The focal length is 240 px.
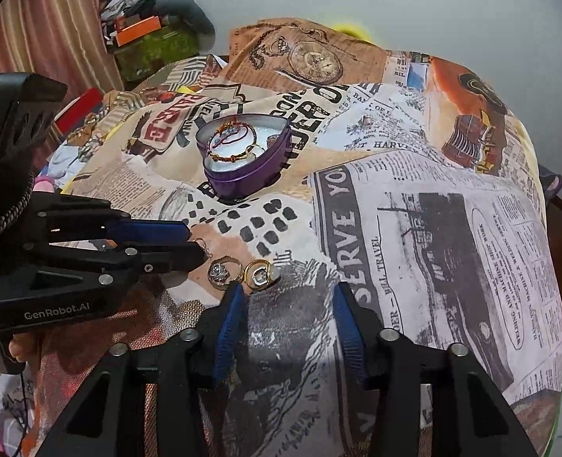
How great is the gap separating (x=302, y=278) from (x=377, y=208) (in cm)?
7.4

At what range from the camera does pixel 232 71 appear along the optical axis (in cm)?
44.8

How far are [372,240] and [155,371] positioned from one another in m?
0.138

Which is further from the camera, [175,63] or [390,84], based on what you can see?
[175,63]

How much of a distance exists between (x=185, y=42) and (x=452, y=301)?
1.812 m

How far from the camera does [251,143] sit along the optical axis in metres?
0.230

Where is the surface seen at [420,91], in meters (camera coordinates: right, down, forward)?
(0.314, -0.312, 0.422)

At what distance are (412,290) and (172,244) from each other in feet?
0.474

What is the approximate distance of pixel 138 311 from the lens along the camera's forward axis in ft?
0.377

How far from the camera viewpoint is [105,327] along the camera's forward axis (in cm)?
10.5

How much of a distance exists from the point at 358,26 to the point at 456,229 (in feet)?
4.225

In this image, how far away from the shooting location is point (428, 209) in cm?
16.6

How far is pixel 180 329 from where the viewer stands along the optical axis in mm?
108

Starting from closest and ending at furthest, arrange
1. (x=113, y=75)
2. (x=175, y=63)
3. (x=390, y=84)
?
(x=390, y=84), (x=175, y=63), (x=113, y=75)

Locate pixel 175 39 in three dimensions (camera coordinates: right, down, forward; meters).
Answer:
(-0.679, -1.196, 1.091)

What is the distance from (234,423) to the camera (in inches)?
3.06

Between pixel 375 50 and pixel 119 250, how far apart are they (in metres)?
0.743

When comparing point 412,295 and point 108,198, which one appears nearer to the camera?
point 412,295

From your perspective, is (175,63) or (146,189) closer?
(146,189)

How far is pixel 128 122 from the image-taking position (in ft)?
1.050

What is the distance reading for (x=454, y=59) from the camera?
2.483ft

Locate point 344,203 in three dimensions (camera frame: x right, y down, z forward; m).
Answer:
(0.043, -0.017, 0.161)

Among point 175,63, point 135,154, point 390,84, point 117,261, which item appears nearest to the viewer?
point 117,261
